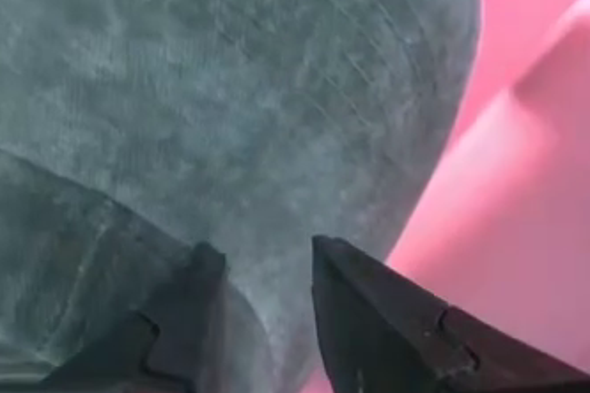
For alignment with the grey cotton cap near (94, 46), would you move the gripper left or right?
Left.
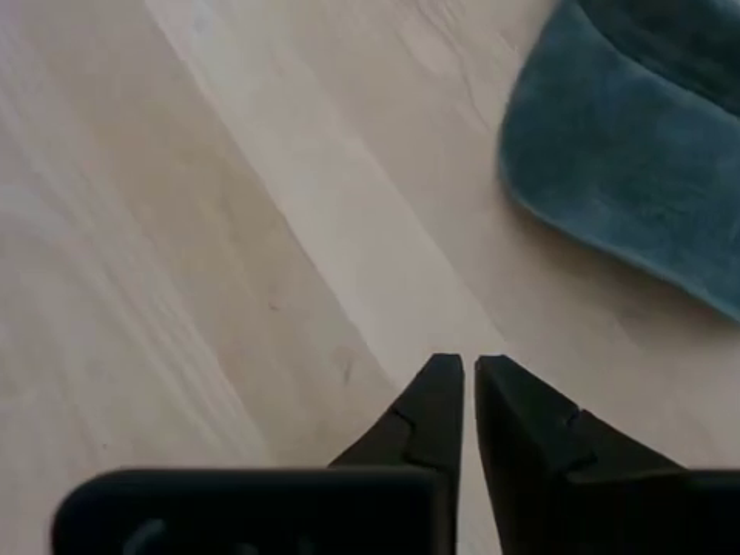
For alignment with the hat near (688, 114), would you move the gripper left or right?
Right.
